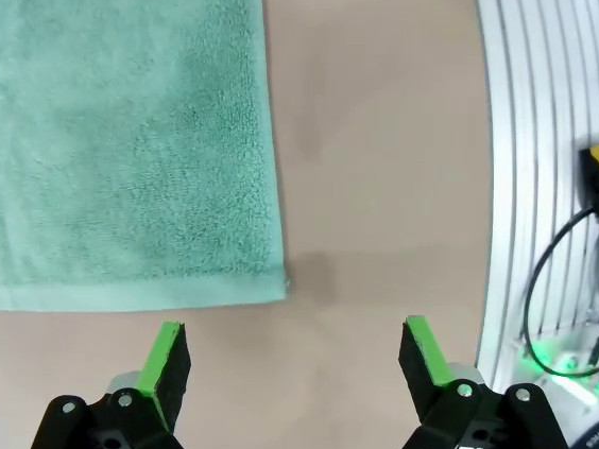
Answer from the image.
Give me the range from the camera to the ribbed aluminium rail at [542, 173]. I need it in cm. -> 35.1 centimeters.
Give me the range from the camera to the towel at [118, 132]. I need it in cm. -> 19.2 centimeters.
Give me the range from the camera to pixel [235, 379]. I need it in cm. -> 22.0 centimeters.
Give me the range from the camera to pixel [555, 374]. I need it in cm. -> 36.2 centimeters.
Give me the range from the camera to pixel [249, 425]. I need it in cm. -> 22.7 centimeters.
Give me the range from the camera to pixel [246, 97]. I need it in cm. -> 19.3 centimeters.
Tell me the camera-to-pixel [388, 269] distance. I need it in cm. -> 21.4 centimeters.
